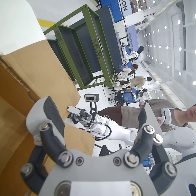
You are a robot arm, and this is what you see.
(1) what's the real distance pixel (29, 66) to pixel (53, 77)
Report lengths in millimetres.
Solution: 66 mm.
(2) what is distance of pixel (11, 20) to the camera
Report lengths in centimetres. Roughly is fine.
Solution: 32 cm.
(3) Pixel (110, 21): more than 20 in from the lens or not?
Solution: Yes.
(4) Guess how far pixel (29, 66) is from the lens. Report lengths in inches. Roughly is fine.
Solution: 8 in.
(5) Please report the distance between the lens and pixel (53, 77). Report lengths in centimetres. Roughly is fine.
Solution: 26 cm.
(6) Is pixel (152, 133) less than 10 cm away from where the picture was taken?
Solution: Yes.
